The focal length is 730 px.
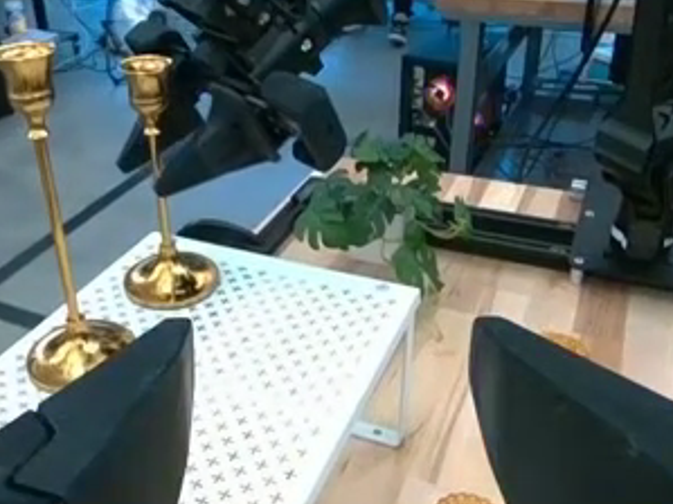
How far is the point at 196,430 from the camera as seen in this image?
0.423 m

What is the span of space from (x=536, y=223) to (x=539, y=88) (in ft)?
7.954

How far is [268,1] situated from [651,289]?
0.523 meters

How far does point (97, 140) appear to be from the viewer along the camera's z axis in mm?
3245

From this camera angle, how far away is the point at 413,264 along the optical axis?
2.385 ft

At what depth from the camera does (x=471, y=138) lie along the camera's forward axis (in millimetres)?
2150

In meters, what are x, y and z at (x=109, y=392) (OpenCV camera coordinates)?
(-0.025, 0.015, 0.079)

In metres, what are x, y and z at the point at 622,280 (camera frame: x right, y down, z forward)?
(0.292, 0.028, 0.781)

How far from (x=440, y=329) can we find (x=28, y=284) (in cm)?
190.8

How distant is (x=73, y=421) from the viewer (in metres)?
0.072

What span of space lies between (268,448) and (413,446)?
0.703ft

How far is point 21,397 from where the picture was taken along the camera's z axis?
0.412 m

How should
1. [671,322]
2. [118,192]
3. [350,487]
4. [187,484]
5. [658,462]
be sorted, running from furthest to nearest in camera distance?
[118,192] > [671,322] > [350,487] > [187,484] > [658,462]

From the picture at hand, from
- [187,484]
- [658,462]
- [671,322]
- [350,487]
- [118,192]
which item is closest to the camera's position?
[658,462]

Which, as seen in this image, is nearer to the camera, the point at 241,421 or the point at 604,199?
the point at 241,421

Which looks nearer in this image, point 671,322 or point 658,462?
point 658,462

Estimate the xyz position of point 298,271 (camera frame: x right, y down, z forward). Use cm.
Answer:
(-3.1, 1.4, 56.0)

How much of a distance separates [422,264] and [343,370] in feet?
0.937

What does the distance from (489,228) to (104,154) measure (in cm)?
258.2

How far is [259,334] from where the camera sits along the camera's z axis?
19.56 inches

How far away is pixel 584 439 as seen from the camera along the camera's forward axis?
0.253 feet

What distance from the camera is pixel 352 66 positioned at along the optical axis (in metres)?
3.951

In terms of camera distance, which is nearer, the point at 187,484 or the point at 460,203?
the point at 187,484
